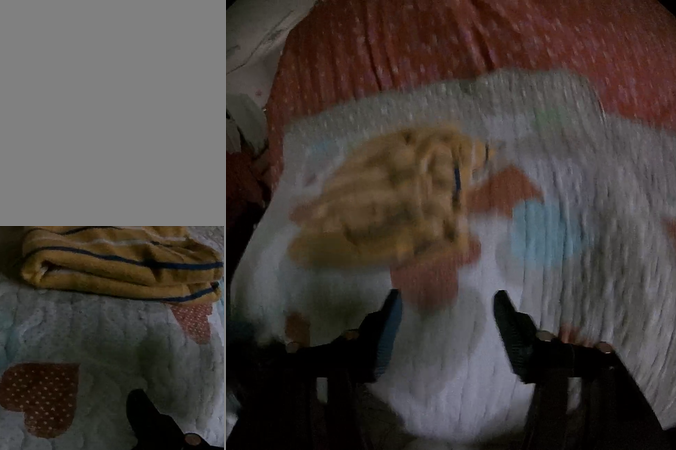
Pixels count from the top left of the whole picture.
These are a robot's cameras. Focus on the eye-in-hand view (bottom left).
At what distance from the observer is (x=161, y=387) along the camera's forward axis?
0.635ft

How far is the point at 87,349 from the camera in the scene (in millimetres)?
180

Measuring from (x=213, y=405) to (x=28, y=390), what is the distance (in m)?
0.186

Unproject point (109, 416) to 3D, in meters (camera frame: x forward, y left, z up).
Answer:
(0.173, 0.000, -0.060)

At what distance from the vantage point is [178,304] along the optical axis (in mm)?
239

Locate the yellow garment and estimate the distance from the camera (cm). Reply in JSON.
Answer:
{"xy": [111, 237], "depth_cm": 19.5}

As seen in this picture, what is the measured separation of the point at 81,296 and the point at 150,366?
8.3 centimetres

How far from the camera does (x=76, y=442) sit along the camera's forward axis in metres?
0.162

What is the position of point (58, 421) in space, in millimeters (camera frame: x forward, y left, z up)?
(160, 37, -62)

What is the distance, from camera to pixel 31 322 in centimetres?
17.2

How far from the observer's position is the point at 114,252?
0.187 metres

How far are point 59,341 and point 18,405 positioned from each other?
0.058 metres

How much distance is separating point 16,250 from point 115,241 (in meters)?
0.098

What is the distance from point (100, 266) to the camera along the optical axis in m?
0.180

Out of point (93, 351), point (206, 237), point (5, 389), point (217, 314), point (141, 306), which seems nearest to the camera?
point (5, 389)

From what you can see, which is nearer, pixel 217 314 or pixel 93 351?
pixel 93 351

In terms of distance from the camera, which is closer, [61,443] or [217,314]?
[61,443]

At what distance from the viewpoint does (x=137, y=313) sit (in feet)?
0.684
